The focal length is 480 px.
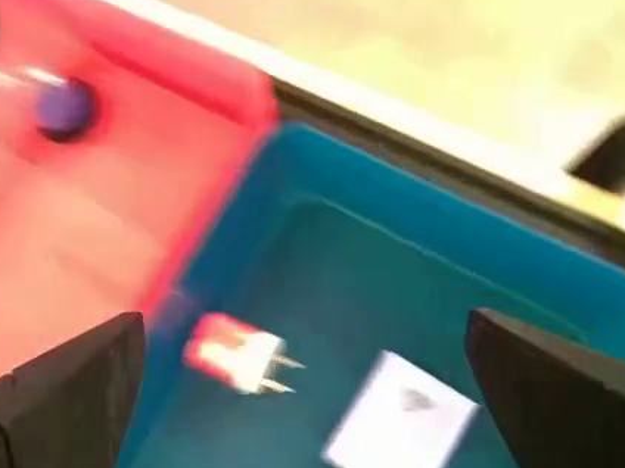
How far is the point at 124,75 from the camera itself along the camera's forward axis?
0.320 m

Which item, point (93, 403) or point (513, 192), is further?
point (513, 192)

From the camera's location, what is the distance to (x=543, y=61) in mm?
1092

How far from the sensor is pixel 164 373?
236 millimetres

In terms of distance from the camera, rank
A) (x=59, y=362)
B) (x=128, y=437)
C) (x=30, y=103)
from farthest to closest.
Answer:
(x=30, y=103)
(x=128, y=437)
(x=59, y=362)

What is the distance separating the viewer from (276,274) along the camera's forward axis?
0.269 m

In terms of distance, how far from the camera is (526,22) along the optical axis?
1121mm

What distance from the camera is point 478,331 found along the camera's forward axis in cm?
10.5

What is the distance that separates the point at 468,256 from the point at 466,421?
0.081 metres

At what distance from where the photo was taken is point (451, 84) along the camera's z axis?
1102mm

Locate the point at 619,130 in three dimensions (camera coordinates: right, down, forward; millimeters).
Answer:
(171, -58, 282)

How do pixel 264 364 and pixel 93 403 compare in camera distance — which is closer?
pixel 93 403

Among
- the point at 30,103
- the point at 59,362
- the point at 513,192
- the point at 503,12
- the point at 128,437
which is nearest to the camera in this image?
the point at 59,362

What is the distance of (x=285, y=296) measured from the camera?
10.44 inches

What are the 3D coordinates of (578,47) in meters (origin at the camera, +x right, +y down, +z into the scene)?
(0.574, -0.404, 1.091)

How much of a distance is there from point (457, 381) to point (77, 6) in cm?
30.2

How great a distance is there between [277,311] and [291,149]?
0.090 meters

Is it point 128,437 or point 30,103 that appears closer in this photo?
point 128,437

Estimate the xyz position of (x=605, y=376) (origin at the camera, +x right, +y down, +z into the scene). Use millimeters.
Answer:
(44, 22, 76)

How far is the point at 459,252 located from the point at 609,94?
1018 mm

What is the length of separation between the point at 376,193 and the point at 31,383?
19.6cm

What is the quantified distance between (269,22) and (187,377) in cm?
110.0

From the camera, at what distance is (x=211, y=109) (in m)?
0.304
